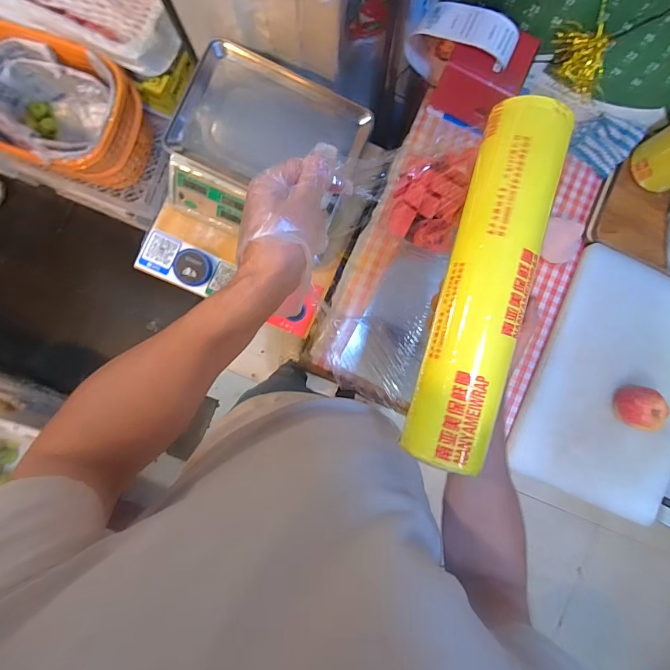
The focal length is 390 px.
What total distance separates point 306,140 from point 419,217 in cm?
33.8

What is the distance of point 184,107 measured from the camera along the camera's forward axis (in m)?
0.746

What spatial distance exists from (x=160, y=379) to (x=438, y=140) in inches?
25.25

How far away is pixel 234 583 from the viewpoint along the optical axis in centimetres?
22.3

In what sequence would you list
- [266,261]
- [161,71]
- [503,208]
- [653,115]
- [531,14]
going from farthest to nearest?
[161,71] → [653,115] → [531,14] → [503,208] → [266,261]

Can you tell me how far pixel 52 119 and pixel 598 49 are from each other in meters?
1.345

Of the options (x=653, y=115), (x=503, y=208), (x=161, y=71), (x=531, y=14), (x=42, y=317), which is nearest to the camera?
(x=503, y=208)

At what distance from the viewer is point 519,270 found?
0.360m

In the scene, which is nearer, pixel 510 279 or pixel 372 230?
pixel 510 279

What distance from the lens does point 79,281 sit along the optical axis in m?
1.489

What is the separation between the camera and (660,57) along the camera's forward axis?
55.5cm

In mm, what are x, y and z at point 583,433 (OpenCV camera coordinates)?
(458, 180, 683)

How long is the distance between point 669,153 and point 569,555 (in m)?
1.616

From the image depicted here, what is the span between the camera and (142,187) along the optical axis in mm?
1186

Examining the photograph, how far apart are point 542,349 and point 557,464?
0.212m

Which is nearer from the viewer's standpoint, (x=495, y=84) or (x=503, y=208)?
(x=503, y=208)

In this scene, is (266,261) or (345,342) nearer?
(266,261)

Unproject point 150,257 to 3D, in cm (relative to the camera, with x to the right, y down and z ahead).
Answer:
(-39.0, -16.8, 85.6)

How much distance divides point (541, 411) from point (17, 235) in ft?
5.920

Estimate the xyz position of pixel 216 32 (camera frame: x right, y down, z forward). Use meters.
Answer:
(-0.215, -0.560, 0.720)

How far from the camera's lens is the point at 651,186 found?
664 millimetres

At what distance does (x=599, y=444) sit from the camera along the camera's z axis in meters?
0.677

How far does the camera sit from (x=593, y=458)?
68.0 centimetres
